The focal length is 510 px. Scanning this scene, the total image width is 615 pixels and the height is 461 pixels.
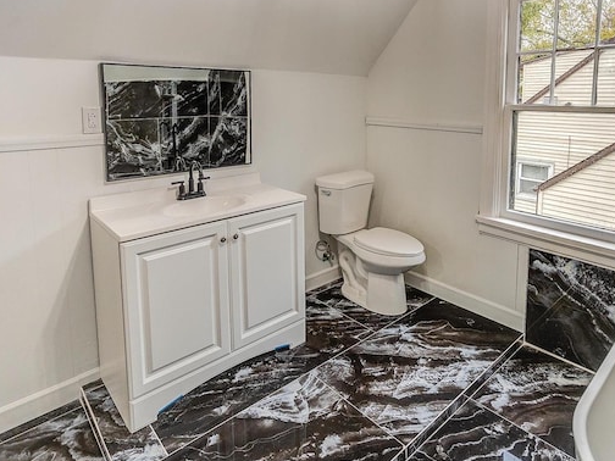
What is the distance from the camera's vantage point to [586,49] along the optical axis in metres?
2.28

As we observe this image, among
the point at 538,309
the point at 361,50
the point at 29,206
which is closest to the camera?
the point at 29,206

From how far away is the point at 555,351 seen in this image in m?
2.59

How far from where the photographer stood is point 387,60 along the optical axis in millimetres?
3280

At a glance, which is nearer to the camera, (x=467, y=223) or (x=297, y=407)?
(x=297, y=407)

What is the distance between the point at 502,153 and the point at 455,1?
886 millimetres

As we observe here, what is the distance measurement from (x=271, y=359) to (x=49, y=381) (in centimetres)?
100

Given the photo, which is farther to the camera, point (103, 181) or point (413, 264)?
point (413, 264)

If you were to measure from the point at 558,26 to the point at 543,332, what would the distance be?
61.0 inches

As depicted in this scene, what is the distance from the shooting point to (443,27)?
289 cm

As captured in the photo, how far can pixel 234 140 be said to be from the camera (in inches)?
111

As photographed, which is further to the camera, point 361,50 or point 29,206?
point 361,50

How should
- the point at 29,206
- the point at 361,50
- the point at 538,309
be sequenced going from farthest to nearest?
the point at 361,50
the point at 538,309
the point at 29,206

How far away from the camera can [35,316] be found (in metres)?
2.28

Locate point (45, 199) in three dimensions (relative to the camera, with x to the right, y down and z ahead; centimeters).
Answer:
(-110, -13, 222)

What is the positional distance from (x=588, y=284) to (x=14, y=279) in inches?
103

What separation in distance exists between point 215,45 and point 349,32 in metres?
0.84

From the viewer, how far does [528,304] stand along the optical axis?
270 centimetres

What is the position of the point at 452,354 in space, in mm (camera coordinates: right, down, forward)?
(757, 648, 2610)

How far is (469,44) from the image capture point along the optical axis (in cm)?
277

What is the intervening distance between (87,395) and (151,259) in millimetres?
807

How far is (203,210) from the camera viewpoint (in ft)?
8.49

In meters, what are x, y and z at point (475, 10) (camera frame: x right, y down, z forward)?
(0.91, -1.19, 2.71)
